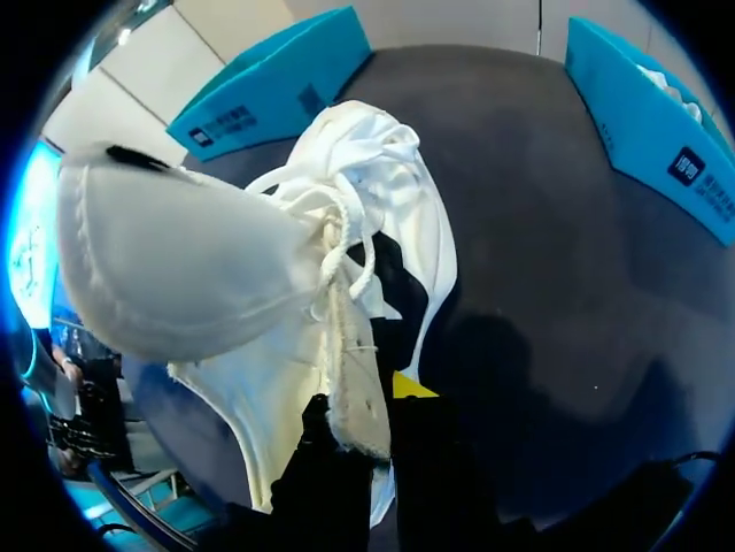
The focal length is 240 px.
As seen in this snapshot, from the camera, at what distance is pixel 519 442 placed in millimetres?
140

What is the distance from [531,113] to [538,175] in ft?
0.384

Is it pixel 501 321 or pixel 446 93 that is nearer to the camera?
pixel 501 321

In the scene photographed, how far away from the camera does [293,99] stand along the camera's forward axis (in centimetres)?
23.6

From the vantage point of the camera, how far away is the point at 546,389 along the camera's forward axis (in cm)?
14.6

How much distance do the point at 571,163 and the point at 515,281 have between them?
0.164 metres

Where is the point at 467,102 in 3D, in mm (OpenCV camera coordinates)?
(110, -235, 238)

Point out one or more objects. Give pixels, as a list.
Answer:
- shoe (208, 265)

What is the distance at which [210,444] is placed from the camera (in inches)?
8.36

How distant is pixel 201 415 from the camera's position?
0.745 feet

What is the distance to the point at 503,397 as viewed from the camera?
0.512 feet

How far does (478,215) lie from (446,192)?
0.126ft

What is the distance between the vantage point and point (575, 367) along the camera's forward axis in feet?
0.466

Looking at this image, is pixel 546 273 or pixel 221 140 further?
pixel 221 140

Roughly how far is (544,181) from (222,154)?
556mm

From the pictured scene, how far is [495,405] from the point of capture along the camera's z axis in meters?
0.156

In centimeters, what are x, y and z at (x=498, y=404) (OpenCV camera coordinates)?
(9.0, 9.4, 15.5)
